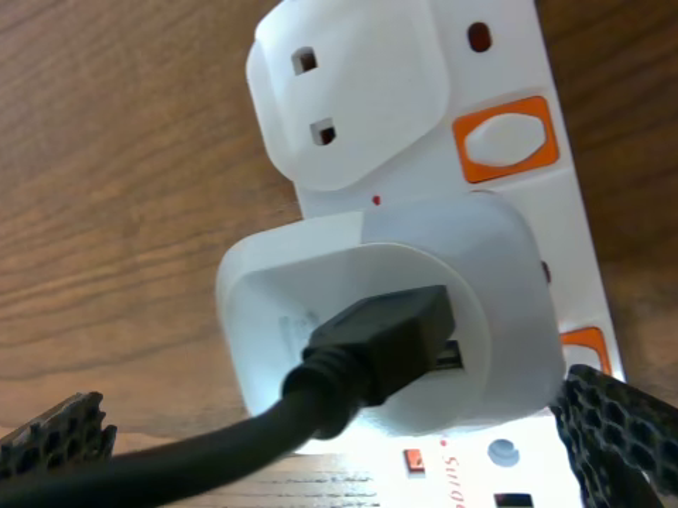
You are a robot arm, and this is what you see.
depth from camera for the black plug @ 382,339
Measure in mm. 54
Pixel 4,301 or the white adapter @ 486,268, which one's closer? white adapter @ 486,268
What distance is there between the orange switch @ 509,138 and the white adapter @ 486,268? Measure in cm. 3.8
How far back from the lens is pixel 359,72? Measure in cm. 10.4
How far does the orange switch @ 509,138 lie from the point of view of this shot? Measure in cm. 10.2
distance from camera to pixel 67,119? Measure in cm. 17.4
